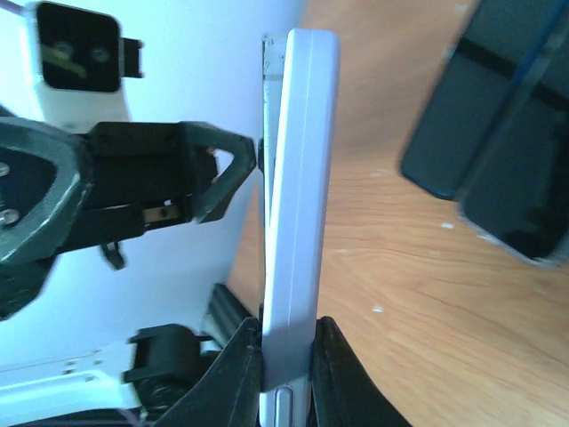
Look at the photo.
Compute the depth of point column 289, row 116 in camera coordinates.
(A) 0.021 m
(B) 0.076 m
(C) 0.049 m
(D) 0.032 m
(B) 0.076 m
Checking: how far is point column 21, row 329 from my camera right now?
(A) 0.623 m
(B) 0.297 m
(A) 0.623 m
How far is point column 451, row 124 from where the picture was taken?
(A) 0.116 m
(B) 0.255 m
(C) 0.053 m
(B) 0.255 m
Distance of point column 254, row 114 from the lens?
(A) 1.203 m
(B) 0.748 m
(B) 0.748 m
